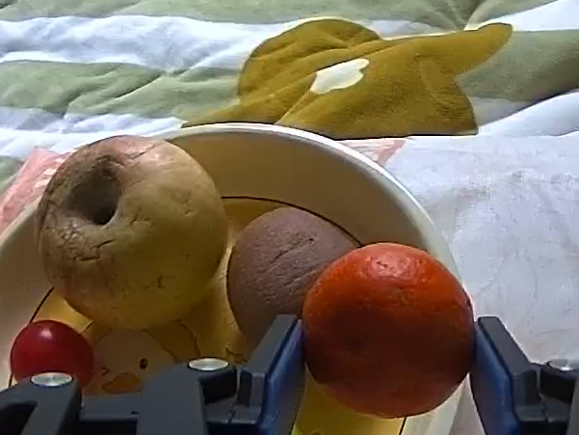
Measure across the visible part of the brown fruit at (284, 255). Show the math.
Actual span ≈ 4.6 cm
Edges: (233, 313), (319, 216)
Apparent span = √((319 − 233)² + (313 − 216)²) = 130 px
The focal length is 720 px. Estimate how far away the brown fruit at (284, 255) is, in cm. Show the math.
Depth = focal length × actual span ÷ apparent span = 720 × 4.6 ÷ 130 = 25.5 cm
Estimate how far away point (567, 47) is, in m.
0.607
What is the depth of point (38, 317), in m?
0.275
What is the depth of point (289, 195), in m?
0.284
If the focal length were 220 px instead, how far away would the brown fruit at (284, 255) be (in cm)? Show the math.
Depth = focal length × actual span ÷ apparent span = 220 × 4.6 ÷ 130 = 7.8 cm
